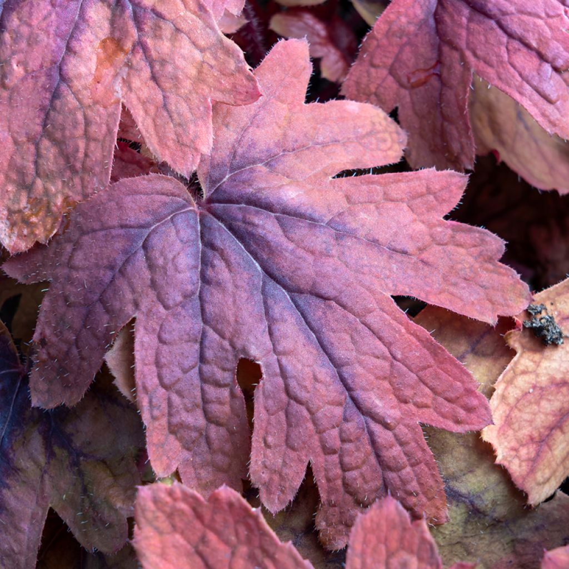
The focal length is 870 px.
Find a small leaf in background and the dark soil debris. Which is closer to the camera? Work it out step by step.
Small leaf in background: at (320, 39), depth ~ 17.7 cm
Dark soil debris: at (544, 325), depth ~ 15.6 cm
Depths: 15.6 < 17.7
Answer: dark soil debris
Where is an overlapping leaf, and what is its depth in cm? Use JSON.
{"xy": [279, 303], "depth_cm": 14.4}
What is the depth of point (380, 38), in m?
0.17
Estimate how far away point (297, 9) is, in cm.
17.7
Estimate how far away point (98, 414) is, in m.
0.16
